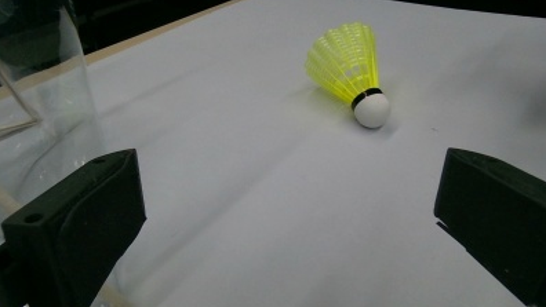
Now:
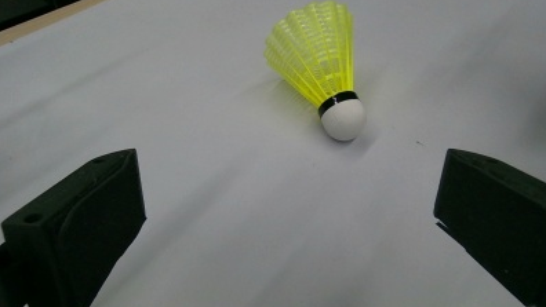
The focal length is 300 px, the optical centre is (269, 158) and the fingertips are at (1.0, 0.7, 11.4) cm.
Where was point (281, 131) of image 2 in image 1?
[320, 123]
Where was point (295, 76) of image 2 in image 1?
[332, 79]
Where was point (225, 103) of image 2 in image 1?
[272, 104]
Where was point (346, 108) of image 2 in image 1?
[374, 100]
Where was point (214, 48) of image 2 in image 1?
[258, 66]
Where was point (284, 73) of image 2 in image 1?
[322, 78]
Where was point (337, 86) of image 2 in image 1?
[366, 84]
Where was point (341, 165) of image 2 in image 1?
[368, 149]
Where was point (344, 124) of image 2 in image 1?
[373, 114]
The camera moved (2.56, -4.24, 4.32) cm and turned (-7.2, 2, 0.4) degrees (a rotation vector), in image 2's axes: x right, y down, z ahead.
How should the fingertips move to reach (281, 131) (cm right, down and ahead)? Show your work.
In image 1: (320, 123)
Lens distortion: small
Without the rotation = (320, 123) rotated by (7.2, -2, -0.4) degrees = (310, 84)
Parallax in y = 84 - 131 = -47 px
Pixels from centre = 84 - 158 = -74 px
Depth = (focal length * move down - pixels from centre * move ahead) / parallax = (300 * (-4.24) - (-74) * 4.32) / (-47) = (-1272 - (-319.68)) / (-47) = -952.32 / (-47) = 20.3 cm
Right of the camera = (x - centre x) * depth / focal length = (281 - 269) * 20.3 / 300 = 0.8 cm
Down from the camera = (y - centre y) * depth / focal length = (131 - 158) * 20.3 / 300 = -1.8 cm
From the fingertips = (right, down, depth) - fingertips = (0.8, -1.8, 20.3) - (1.0, 0.7, 11.4) = (-0.2, -2.5, 8.9) cm
Is that point where the fingertips would close? no
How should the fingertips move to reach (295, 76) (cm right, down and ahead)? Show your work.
In image 1: (332, 79)
Lens distortion: small
Without the rotation = (332, 79) rotated by (7.2, -2, -0.4) degrees = (323, 37)
Parallax in y = 37 - 76 = -39 px
Pixels from centre = 37 - 158 = -121 px
Depth = (focal length * move down - pixels from centre * move ahead) / parallax = (300 * (-4.24) - (-121) * 4.32) / (-39) = (-1272 - (-522.72)) / (-39) = -749.28 / (-39) = 19.2 cm
Right of the camera = (x - centre x) * depth / focal length = (295 - 269) * 19.2 / 300 = 1.7 cm
Down from the camera = (y - centre y) * depth / focal length = (76 - 158) * 19.2 / 300 = -5.2 cm
From the fingertips = (right, down, depth) - fingertips = (1.7, -5.2, 19.2) - (1.0, 0.7, 11.4) = (0.7, -5.9, 7.8) cm
Is that point where the fingertips would close? no
